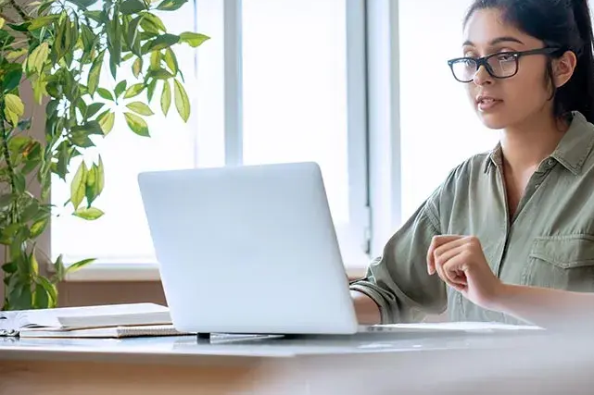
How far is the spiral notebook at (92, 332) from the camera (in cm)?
258.9
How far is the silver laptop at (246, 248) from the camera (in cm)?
244.6
